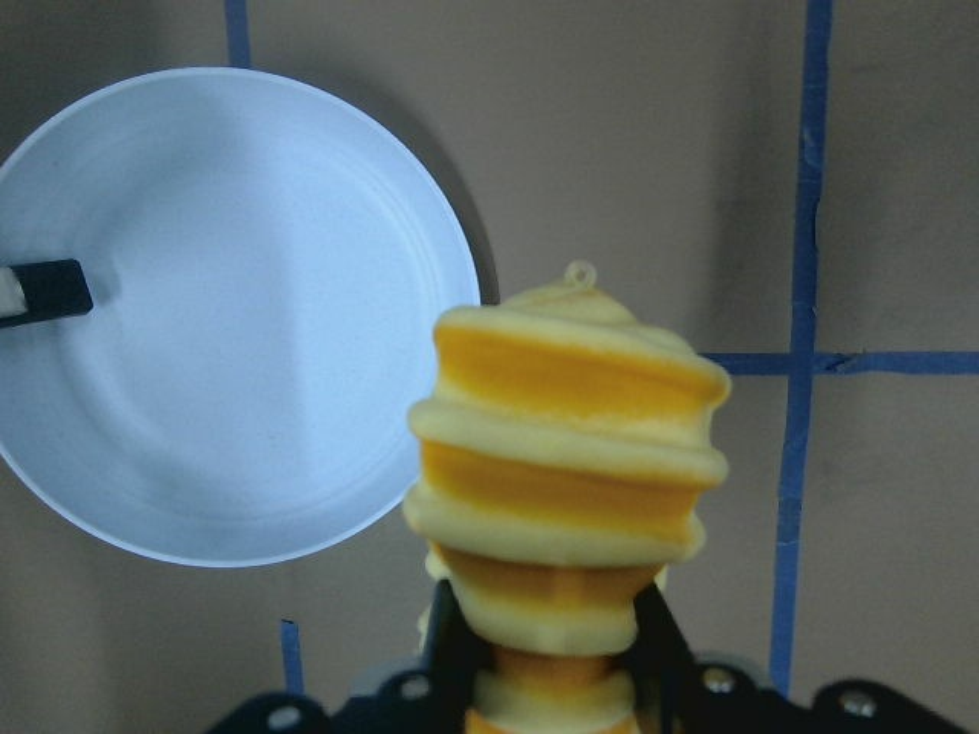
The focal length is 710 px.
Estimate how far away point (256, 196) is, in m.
0.325
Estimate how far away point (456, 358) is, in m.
0.138
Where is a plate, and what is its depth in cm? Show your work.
Position in the image: (273, 256)
Edge pixels: (239, 69), (239, 565)
Size in pixels = 565 − 69 = 496 px
Actual size ≈ 21.2 cm
Distance = focal length × actual size / size in pixels = 710 × 21.2 / 496 = 30.3 cm
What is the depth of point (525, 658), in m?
0.131
